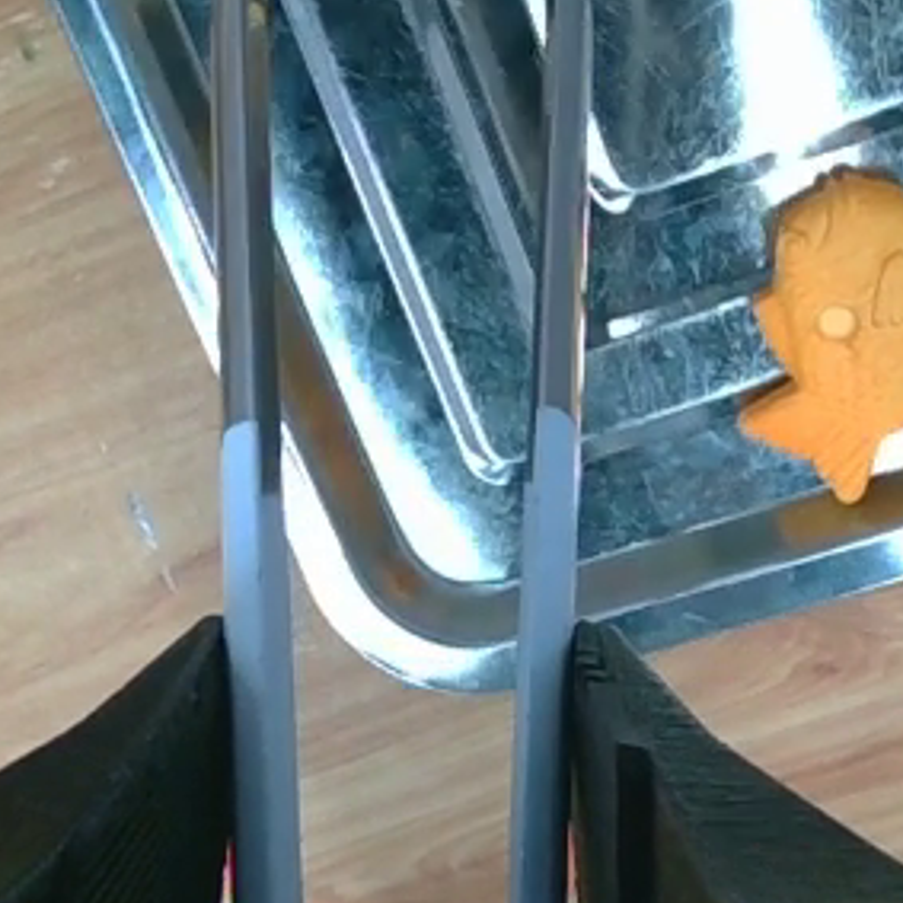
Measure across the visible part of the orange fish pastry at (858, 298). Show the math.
Real size ≈ 6.3 cm
Opposite edges: (837, 495), (872, 177)
Apparent size = √((872 - 837)² + (495 - 177)²) = 320 px
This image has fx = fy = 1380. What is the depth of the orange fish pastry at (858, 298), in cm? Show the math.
Depth = focal length · real size / apparent size = 1380 · 6.3 / 320 = 27.2 cm
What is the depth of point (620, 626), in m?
0.296
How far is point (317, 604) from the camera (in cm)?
31.3
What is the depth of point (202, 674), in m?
0.124
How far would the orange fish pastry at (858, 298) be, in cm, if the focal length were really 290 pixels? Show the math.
Depth = focal length · real size / apparent size = 290 · 6.3 / 320 = 5.7 cm
